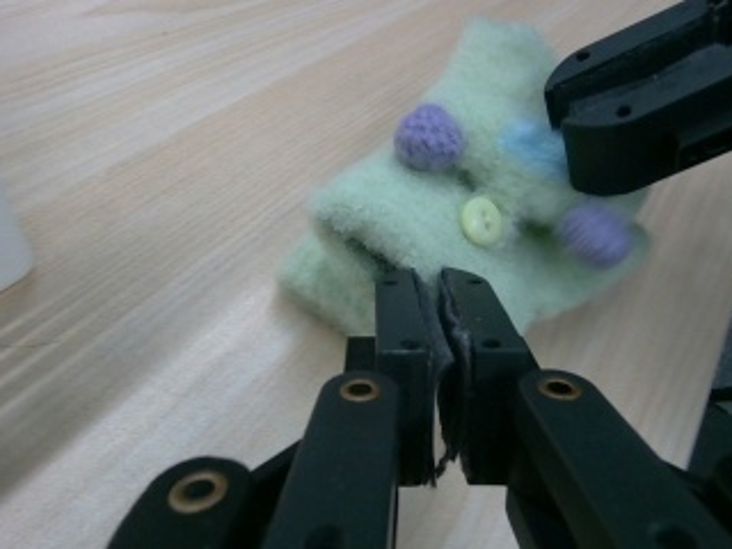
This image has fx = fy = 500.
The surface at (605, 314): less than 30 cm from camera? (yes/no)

yes

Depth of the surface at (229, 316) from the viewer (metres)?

0.137 m

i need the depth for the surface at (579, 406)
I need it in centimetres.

6.1 cm

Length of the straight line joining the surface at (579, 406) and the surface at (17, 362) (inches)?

4.9 in

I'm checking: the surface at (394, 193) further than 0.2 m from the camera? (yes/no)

no

